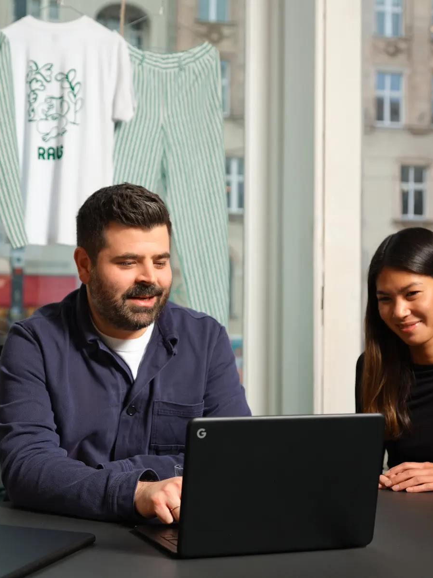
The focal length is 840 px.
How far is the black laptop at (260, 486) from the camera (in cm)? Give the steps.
Edges: (136, 526), (374, 518)
Actual size ≈ 30.6 cm
Apparent size = √((374 − 136)² + (526 − 518)²) = 238 px
Depth = focal length × actual size / apparent size = 840 × 30.6 / 238 = 108.0 cm
